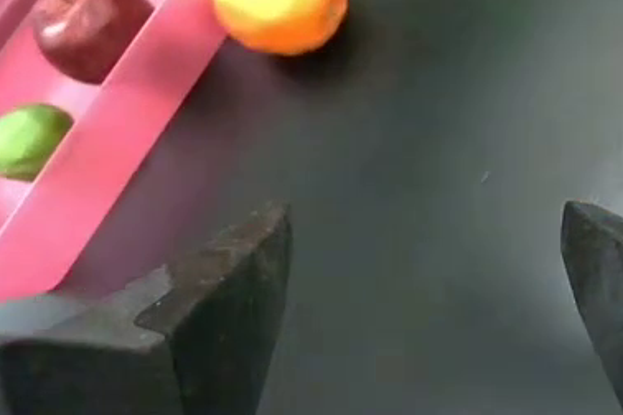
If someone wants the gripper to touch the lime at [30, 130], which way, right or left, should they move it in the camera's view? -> left
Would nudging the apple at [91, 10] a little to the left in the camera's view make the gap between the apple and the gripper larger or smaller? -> larger
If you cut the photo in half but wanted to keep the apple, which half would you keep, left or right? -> left
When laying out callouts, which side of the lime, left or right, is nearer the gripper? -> right
